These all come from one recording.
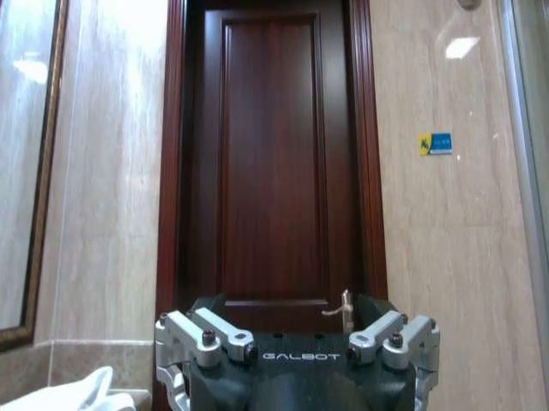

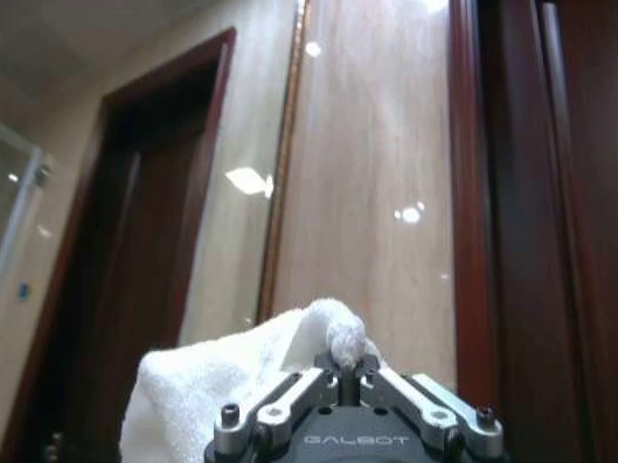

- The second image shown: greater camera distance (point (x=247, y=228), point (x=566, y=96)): point (x=247, y=228)
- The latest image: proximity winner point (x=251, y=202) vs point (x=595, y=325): point (x=595, y=325)
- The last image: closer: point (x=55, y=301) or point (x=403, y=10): point (x=403, y=10)
